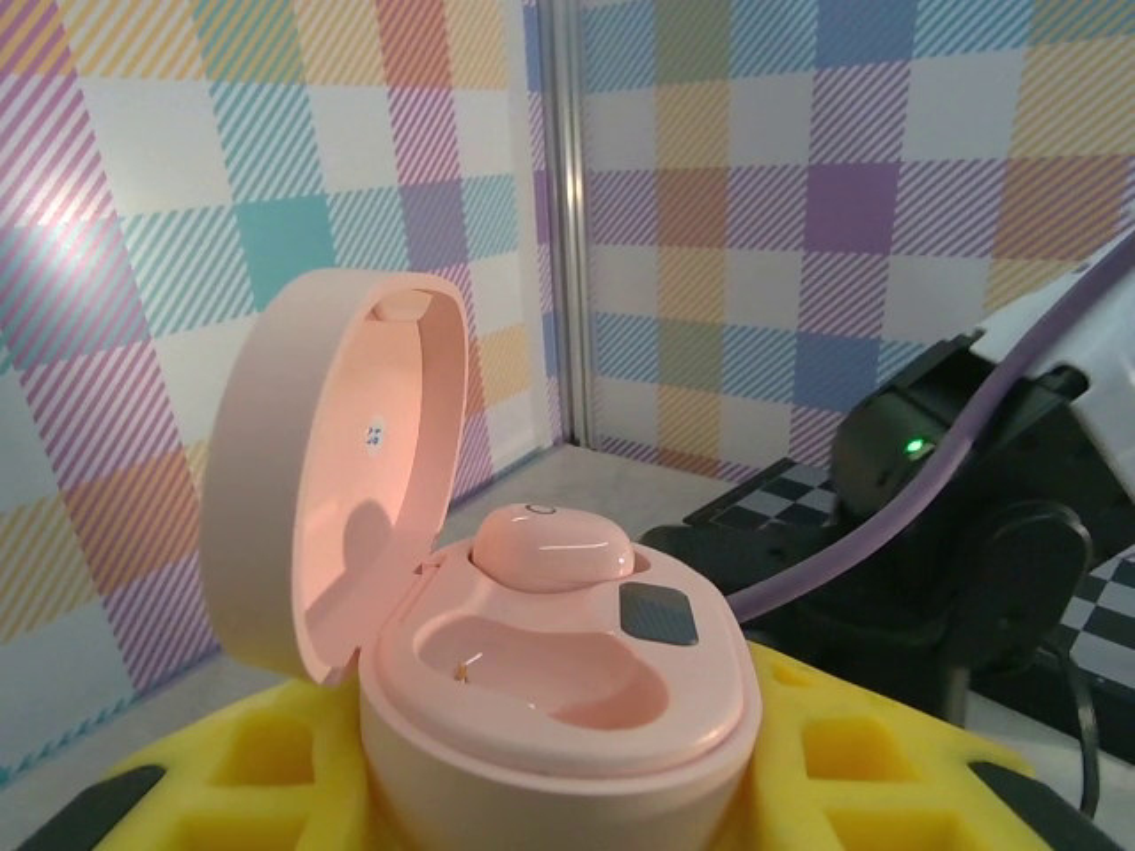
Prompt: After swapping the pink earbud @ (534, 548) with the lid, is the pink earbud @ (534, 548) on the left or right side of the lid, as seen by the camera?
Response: left

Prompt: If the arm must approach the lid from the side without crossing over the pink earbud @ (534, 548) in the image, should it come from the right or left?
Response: left

